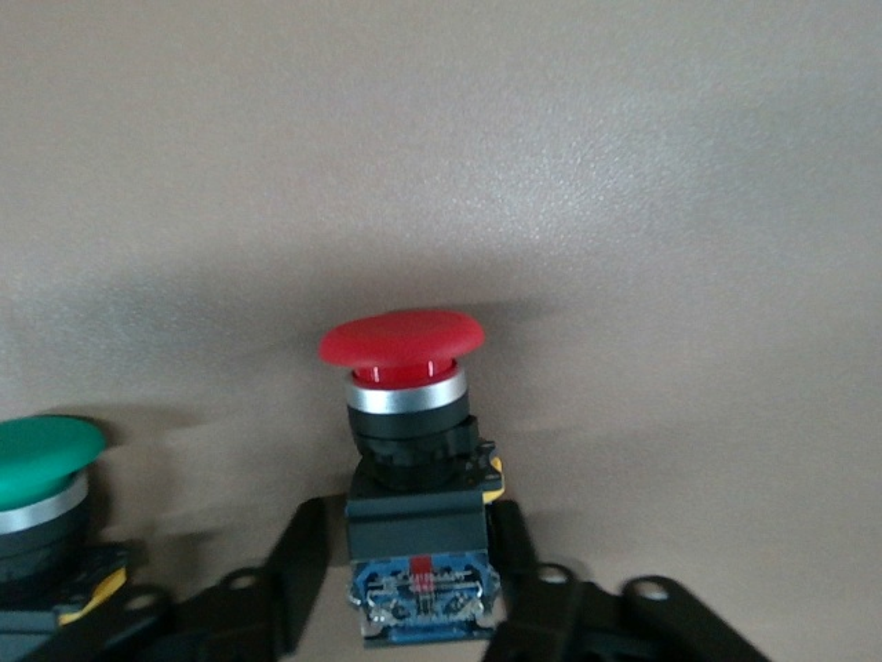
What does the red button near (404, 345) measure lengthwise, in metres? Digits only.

0.04

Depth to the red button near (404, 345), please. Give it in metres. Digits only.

0.12

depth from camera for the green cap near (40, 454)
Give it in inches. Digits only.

5

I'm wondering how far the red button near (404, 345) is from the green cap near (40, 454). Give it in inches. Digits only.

4

